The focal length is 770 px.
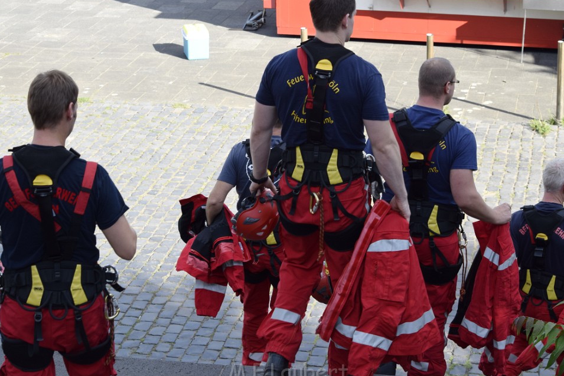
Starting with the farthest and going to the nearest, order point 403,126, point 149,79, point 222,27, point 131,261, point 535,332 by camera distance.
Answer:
point 222,27
point 149,79
point 131,261
point 403,126
point 535,332

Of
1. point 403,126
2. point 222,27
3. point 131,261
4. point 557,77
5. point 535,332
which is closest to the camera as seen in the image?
point 535,332

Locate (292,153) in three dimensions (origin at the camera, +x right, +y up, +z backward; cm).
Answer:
(6, 19, -425)

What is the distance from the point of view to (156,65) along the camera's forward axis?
1414 cm

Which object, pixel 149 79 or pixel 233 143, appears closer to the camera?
pixel 233 143

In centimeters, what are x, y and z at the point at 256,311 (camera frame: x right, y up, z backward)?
(-18, -89, -551)

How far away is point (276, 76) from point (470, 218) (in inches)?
185

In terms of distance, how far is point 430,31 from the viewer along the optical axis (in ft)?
49.4

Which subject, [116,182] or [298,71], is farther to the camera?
[116,182]

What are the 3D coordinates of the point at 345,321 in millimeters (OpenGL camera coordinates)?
(351, -738, -4232)

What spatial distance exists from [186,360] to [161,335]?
477 mm

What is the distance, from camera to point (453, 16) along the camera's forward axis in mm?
14792

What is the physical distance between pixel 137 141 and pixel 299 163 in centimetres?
681

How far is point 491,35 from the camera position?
1468 centimetres

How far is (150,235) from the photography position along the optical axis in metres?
8.10

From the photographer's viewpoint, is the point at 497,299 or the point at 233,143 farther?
the point at 233,143

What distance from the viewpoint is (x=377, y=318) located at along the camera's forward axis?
410 centimetres

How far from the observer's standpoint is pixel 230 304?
22.6 feet

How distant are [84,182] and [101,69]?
10867 mm

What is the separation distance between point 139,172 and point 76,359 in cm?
600

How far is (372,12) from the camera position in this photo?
15288mm

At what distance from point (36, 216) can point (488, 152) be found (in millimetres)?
7595

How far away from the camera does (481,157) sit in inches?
390
